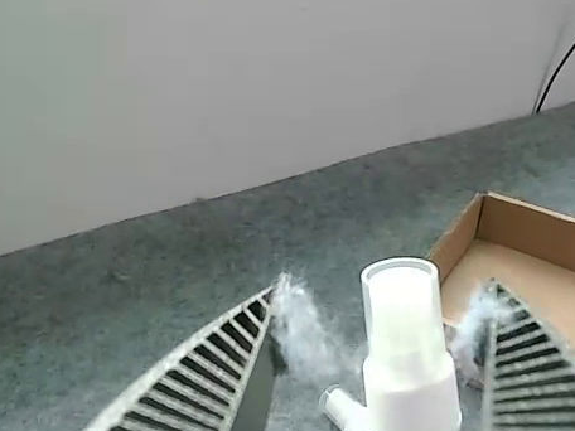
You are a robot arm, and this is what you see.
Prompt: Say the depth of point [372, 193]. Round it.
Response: 55 cm

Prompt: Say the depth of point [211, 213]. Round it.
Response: 51 cm

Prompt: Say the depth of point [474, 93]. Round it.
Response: 61 cm

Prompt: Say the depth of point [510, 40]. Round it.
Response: 60 cm

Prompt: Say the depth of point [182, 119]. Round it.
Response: 46 cm

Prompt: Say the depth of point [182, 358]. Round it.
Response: 11 cm

